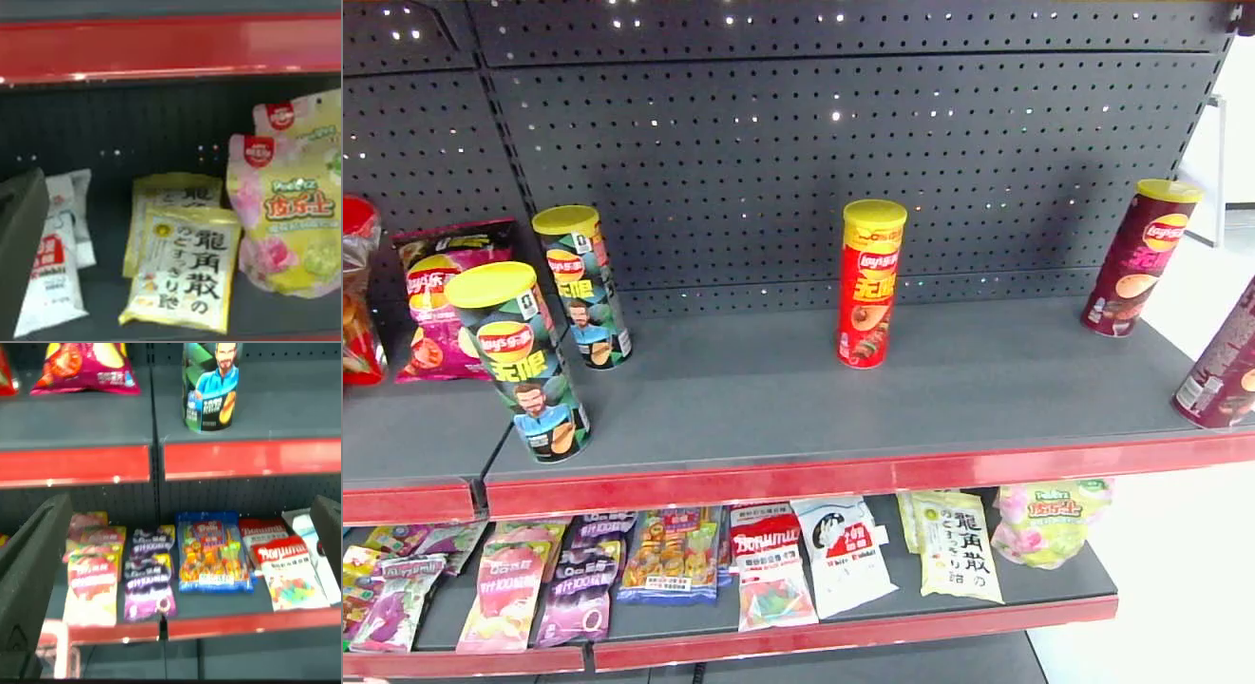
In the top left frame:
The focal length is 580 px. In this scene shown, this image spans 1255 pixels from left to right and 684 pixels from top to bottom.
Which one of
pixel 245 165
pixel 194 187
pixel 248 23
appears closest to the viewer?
pixel 248 23

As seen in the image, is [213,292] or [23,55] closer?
[23,55]

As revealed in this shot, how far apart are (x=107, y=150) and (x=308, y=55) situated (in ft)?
1.605

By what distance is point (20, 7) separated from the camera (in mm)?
407

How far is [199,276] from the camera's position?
2.359 feet

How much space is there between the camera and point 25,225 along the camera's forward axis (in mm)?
116

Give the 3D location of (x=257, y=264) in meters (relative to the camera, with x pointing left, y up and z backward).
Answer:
(-0.110, -0.117, -0.709)

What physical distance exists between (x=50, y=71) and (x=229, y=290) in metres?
0.409

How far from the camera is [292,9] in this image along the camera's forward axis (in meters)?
0.391

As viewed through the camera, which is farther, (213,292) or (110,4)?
(213,292)

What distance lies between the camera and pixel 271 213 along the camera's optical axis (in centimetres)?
66.3

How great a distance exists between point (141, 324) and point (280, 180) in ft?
0.786

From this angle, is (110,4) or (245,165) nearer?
(110,4)

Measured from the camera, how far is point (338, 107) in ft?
2.250

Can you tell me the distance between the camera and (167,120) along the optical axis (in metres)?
0.819

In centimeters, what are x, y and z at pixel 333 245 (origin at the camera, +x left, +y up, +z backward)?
(-19.4, -8.9, -67.2)

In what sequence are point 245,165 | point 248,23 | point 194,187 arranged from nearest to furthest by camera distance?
1. point 248,23
2. point 245,165
3. point 194,187

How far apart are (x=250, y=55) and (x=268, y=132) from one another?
10.51 inches

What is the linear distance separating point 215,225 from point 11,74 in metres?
0.441

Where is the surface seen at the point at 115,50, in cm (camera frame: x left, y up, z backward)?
(3.5, 7.9, -39.7)

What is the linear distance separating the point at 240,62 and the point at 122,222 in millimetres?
462

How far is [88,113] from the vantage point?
31.93 inches

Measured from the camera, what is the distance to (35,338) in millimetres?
692
